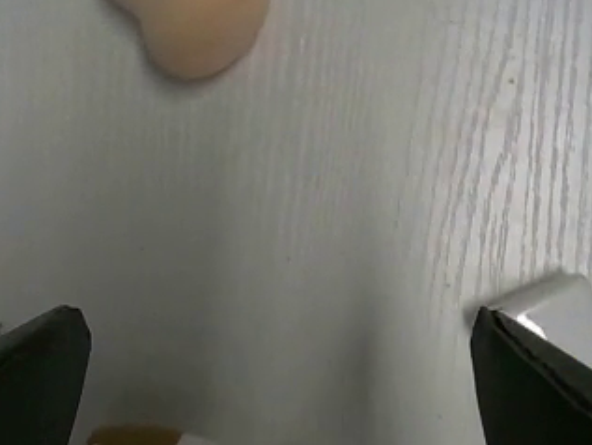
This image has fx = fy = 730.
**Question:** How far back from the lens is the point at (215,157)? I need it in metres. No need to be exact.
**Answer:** 0.23 metres.

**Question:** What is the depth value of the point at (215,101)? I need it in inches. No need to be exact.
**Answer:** 9 inches.

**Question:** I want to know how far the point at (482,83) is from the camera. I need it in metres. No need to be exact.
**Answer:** 0.22 metres.

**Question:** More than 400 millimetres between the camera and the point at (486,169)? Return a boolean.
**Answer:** False

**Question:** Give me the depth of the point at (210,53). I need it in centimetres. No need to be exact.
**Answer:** 21 centimetres.

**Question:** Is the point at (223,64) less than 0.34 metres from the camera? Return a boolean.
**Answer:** True

